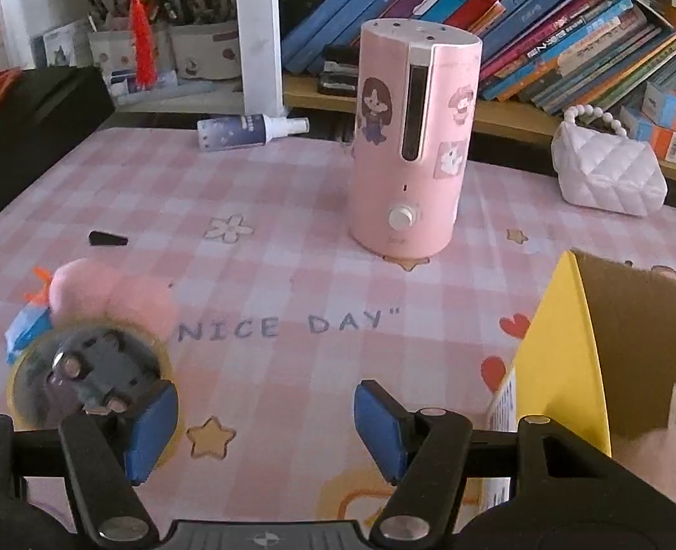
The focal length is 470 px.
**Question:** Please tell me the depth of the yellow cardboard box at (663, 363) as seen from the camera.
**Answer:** About 19.5cm.

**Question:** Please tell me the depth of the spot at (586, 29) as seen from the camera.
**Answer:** About 45.1cm.

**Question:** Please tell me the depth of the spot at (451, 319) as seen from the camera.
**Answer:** About 31.2cm.

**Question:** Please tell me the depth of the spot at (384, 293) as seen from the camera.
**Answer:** About 32.8cm.

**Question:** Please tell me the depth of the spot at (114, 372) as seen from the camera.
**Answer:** About 20.7cm.

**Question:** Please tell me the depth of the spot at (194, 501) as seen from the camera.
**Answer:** About 20.5cm.

